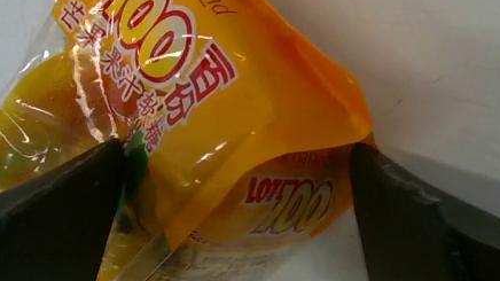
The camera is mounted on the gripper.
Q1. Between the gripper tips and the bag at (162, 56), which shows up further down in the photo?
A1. the gripper tips

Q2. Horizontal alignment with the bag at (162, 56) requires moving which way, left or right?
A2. left

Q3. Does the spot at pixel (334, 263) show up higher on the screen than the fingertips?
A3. no

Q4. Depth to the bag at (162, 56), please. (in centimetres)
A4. about 12.5 cm

